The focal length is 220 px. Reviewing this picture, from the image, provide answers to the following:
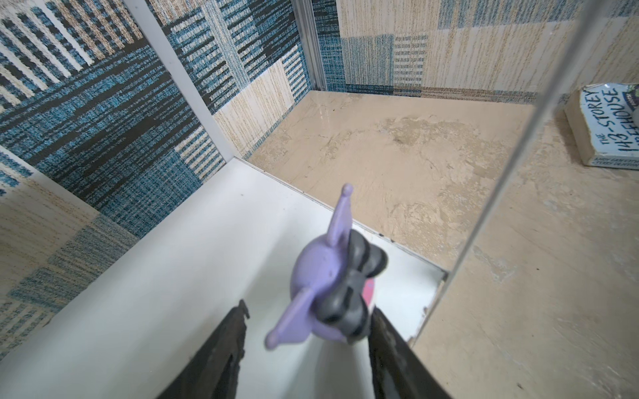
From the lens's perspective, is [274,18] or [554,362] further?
[274,18]

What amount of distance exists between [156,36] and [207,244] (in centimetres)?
14.0

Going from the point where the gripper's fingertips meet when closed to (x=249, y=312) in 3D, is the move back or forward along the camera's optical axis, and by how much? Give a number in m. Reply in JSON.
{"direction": "forward", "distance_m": 0.034}

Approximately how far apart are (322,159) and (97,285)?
355mm

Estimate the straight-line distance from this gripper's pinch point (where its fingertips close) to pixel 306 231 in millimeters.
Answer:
63

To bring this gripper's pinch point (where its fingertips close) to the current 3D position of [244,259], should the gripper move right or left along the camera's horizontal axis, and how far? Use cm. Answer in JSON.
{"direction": "left", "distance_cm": 4.1}

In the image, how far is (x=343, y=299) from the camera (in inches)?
2.74

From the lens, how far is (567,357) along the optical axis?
199 mm

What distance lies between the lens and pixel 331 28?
1.785 ft

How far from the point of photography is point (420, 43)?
0.467 metres

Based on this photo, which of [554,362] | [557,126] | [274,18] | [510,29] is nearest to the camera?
[554,362]

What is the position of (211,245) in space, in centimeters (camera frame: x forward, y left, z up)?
(16.5, 7.0, -3.6)

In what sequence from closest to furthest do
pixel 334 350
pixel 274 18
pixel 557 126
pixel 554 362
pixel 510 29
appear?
pixel 334 350
pixel 554 362
pixel 557 126
pixel 510 29
pixel 274 18

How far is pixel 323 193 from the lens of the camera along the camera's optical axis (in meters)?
0.386

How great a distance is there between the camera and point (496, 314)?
0.750ft

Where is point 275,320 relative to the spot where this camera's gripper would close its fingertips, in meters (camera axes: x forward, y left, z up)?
(0.028, 0.016, -0.014)

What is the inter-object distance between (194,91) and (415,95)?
530 mm

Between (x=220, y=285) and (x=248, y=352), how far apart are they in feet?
0.141

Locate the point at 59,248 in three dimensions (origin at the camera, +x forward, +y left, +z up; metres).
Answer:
(0.315, 0.348, -0.074)

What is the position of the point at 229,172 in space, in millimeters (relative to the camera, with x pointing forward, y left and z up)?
(214, 74, 18)

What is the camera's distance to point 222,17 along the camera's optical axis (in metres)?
0.413

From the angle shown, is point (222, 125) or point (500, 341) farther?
point (222, 125)

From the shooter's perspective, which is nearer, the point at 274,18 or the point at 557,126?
the point at 557,126

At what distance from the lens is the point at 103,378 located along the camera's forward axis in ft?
0.413

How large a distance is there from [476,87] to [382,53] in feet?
0.690

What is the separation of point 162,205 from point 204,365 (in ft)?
1.380

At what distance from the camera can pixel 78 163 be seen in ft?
1.012
